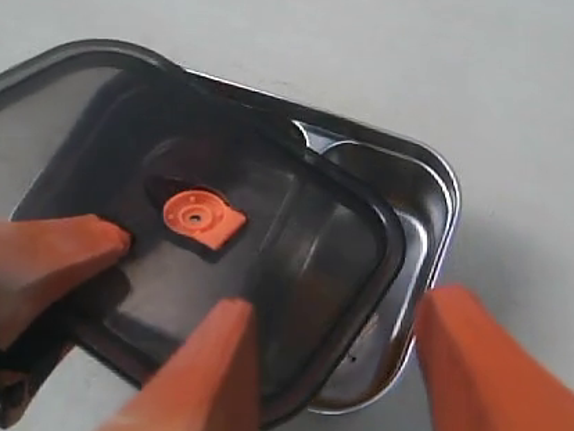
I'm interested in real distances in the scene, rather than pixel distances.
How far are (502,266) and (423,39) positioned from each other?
0.604 feet

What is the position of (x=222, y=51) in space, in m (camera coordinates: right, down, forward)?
(-0.048, -0.121, 0.503)

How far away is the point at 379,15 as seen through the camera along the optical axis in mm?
506

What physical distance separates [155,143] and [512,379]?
0.26m

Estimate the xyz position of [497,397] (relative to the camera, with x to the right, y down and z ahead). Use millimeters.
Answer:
(25, 22, 83)

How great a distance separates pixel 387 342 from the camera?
1.268ft

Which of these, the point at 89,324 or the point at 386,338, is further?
the point at 386,338

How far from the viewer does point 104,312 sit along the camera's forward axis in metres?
0.28

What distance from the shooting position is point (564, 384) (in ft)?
1.23

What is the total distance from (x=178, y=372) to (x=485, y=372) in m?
0.04

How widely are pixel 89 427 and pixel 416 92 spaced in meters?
0.29

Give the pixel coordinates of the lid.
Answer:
(251,240)

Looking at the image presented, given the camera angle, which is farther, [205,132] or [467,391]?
[205,132]

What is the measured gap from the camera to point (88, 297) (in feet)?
0.94

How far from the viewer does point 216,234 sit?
11.78 inches

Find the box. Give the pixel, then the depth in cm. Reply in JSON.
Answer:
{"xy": [433, 204], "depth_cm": 38.4}

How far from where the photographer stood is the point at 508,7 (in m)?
0.50

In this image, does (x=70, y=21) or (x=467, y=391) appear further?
(x=70, y=21)

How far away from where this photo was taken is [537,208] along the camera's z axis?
0.42 metres
